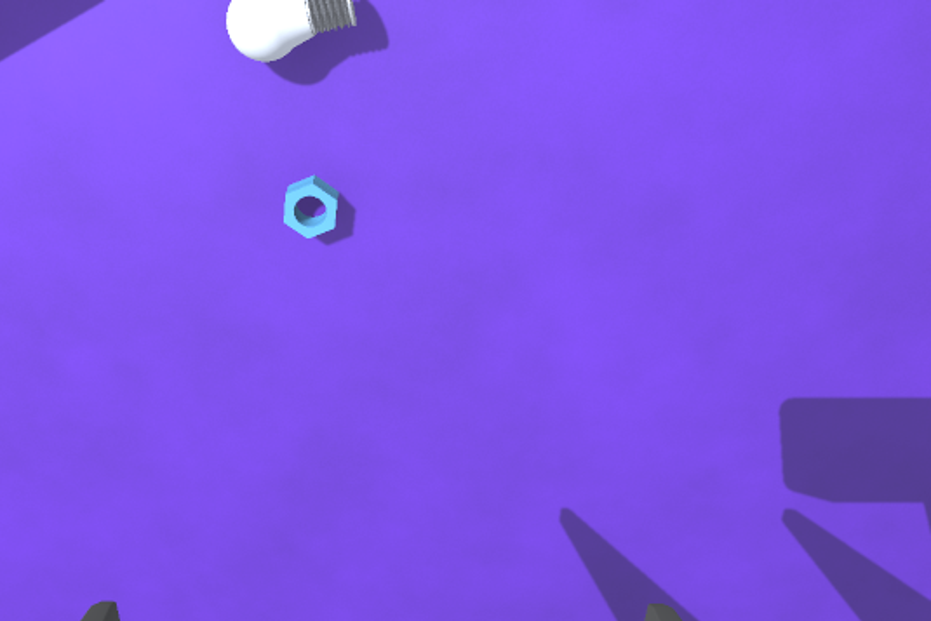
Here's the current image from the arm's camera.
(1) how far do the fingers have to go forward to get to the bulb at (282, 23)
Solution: Approx. 5.6 inches.
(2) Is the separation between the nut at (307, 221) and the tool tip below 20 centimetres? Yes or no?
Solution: Yes.
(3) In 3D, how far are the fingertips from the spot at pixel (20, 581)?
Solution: Approx. 11.0 inches.
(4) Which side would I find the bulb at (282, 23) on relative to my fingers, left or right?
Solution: Left.
